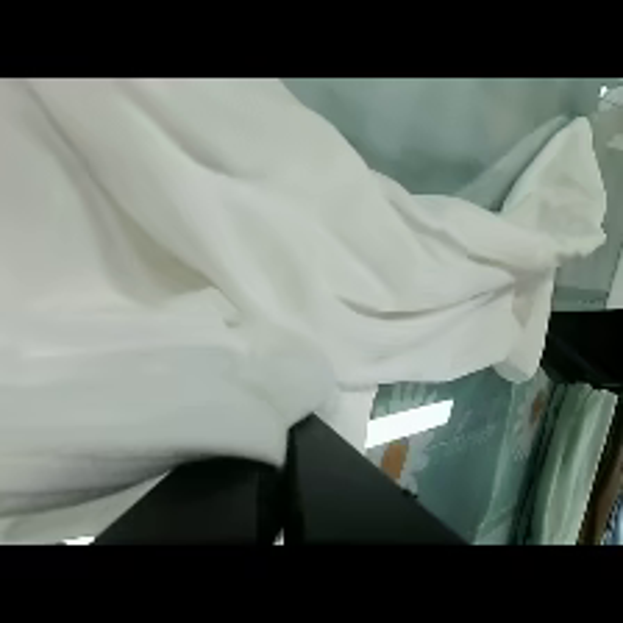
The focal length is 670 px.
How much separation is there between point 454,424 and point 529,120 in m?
0.23

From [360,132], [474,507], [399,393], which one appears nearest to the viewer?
[360,132]

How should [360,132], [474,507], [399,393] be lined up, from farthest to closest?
[474,507] > [399,393] > [360,132]

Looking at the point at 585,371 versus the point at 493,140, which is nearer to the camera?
the point at 493,140

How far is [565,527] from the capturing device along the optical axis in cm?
76.6

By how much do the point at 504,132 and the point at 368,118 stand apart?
16.7 cm

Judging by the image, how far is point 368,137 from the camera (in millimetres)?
337

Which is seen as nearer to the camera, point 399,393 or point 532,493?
point 399,393

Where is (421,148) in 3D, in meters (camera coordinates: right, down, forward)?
(0.074, -0.098, 0.378)

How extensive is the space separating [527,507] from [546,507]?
2.0cm

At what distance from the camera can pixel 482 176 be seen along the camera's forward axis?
0.45m

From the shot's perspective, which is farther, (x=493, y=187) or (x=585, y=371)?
(x=585, y=371)

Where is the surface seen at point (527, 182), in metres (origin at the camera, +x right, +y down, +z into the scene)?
(0.174, -0.103, 0.492)

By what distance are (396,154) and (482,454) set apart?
0.34 m

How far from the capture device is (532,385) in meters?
0.66

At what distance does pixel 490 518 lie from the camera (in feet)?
2.18

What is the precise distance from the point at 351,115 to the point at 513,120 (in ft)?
0.64

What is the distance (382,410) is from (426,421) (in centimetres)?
7.3

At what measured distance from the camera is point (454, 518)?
1.925 ft

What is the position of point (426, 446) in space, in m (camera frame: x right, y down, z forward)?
(0.101, 0.092, 0.497)

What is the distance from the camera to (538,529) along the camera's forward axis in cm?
73.6

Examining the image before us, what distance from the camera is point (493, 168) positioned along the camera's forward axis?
1.498ft

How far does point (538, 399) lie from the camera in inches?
27.13
